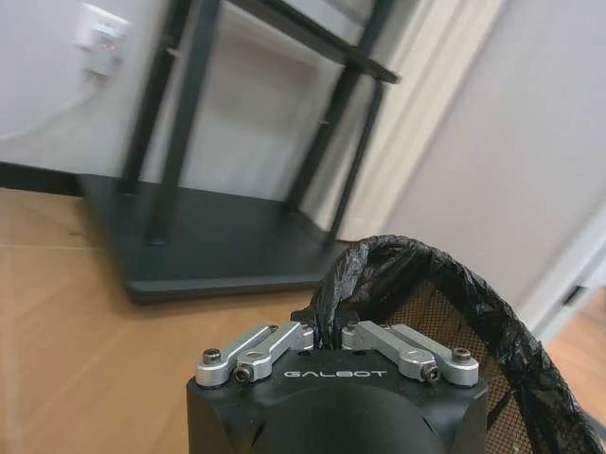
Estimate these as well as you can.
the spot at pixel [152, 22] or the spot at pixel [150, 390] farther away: The spot at pixel [152, 22].
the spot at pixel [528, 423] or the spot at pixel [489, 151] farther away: The spot at pixel [489, 151].
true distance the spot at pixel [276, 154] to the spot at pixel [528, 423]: 106.1 cm.
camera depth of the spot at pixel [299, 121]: 118.6 cm.
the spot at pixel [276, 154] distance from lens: 120.9 cm.
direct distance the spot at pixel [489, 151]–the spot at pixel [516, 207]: 21.0 cm.
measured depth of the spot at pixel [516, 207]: 119.0 cm.
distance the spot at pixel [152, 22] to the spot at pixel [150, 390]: 75.5 cm.
